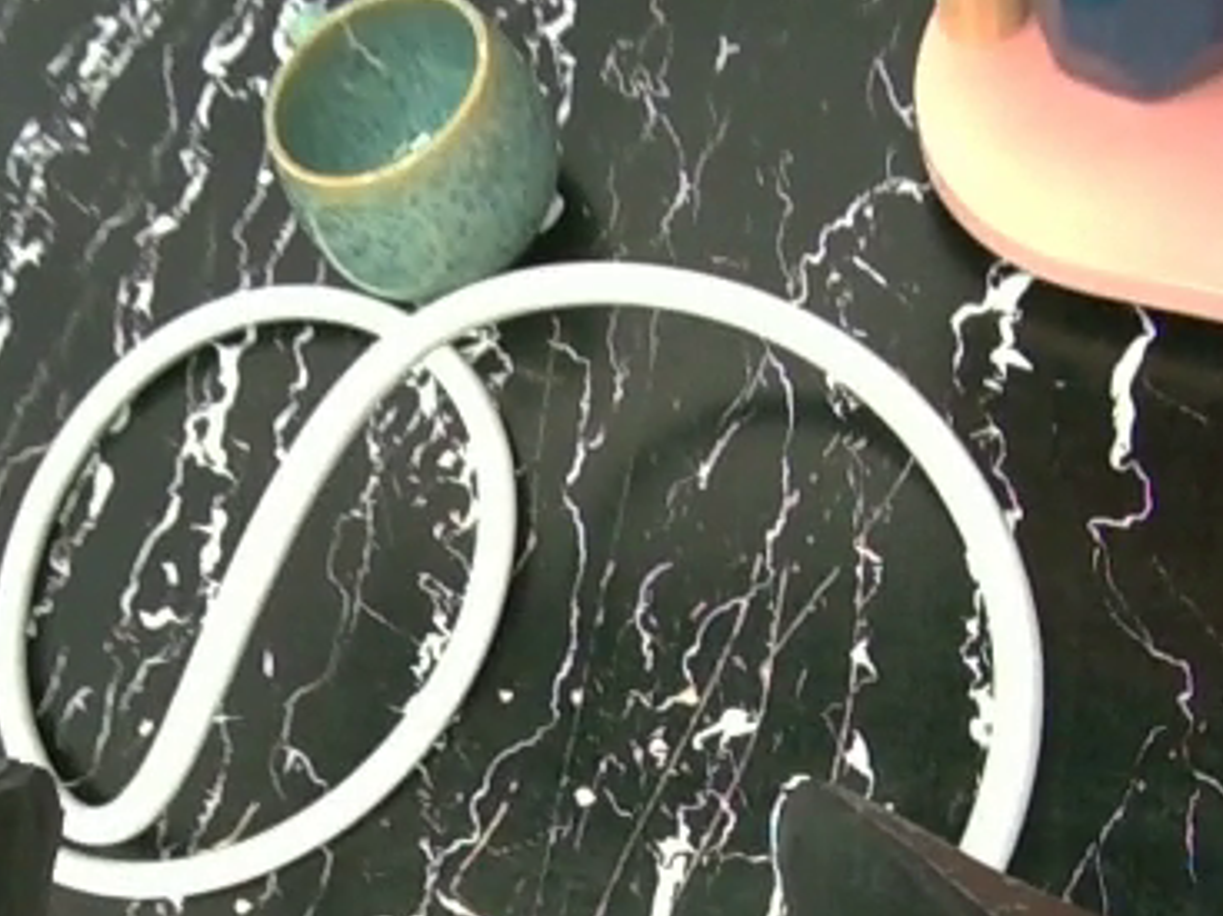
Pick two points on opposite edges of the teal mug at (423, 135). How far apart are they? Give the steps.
True size ≈ 10.2 cm
Edges: (290, 202), (534, 80)
Size in the image = √((534 − 290)² + (202 − 80)²) = 273 px
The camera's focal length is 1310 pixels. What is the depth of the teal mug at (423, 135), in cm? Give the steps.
Depth = focal length × true size / size in the image = 1310 × 10.2 / 273 = 48.9 cm
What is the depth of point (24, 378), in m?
0.633
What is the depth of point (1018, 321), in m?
0.443
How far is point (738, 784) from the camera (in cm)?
42.9
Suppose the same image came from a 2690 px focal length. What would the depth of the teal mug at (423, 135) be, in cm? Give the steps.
Depth = focal length × true size / size in the image = 2690 × 10.2 / 273 = 100.5 cm
